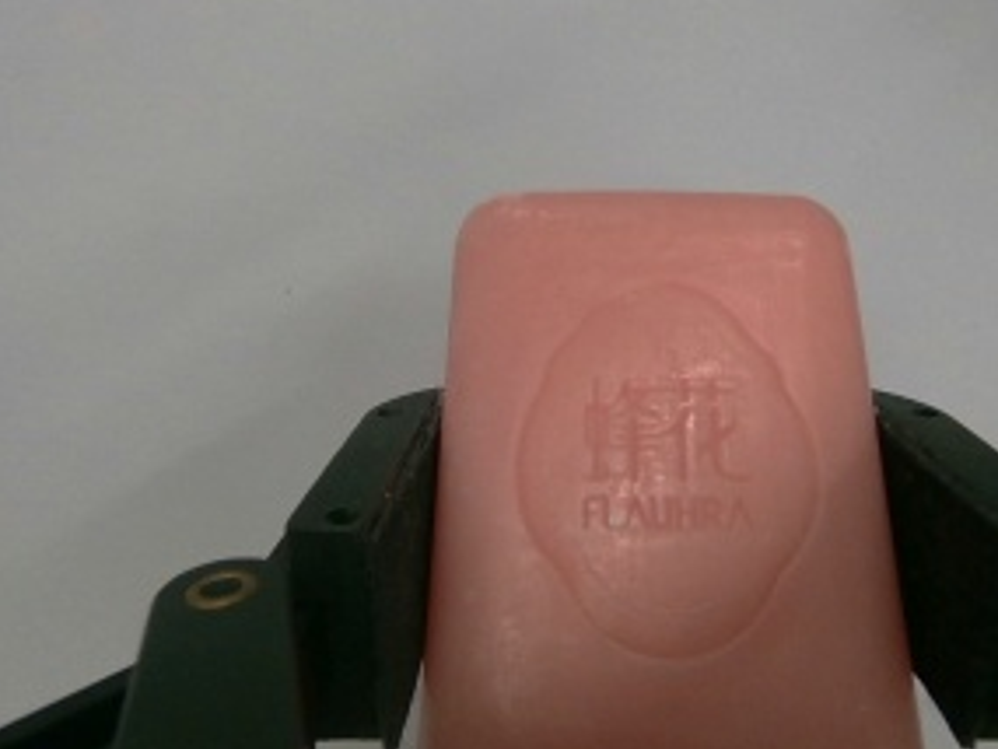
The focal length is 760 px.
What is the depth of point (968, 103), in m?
0.193
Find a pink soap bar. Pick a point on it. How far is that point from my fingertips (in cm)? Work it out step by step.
Where the fingertips would meet: pixel (636, 446), depth ≈ 11.2 cm
Pink soap bar: pixel (667, 680), depth ≈ 6.7 cm
Forward = object depth − fingertip depth = 6.7 − 11.2 = -4.5 cm
Right of the fingertips ≈ -0.2 cm
Down from the fingertips ≈ 1.8 cm
Distance = √(forward² + right² + down²) = √((-4.5)² + (-0.2)² + 1.8²) = 4.9 cm
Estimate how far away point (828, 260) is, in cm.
8.1
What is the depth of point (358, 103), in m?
0.177
